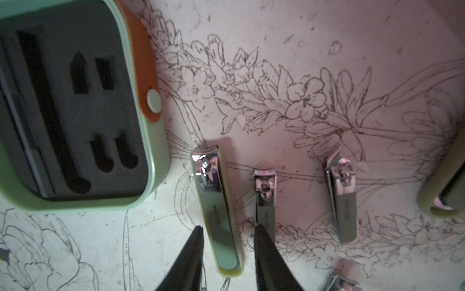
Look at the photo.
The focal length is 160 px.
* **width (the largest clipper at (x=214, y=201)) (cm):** 1.7
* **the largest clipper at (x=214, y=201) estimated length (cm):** 8.6
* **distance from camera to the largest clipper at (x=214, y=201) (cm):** 9.4
